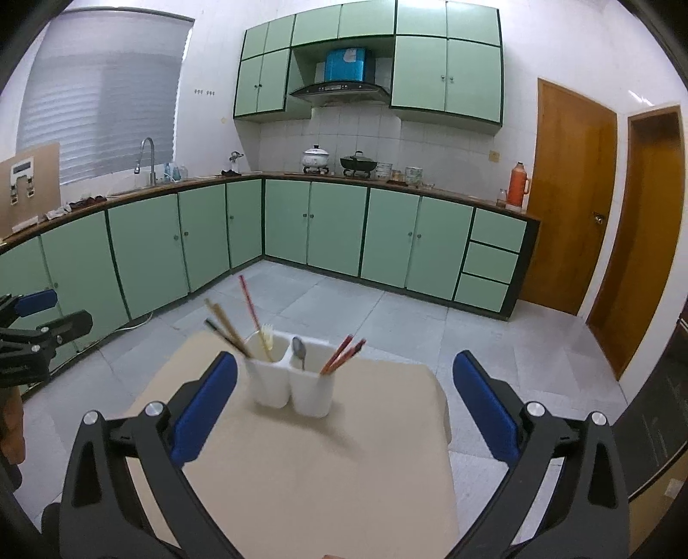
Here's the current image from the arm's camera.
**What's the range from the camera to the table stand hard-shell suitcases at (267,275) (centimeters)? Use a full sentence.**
I can't tell, because I don't see any table stand hard-shell suitcases.

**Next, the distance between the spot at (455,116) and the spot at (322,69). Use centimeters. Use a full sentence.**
In the real scene, the spot at (455,116) and the spot at (322,69) are separated by 141 centimeters, point to point.

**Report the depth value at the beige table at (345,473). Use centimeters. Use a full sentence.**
In camera coordinates, the beige table at (345,473) has a depth of 31 centimeters.

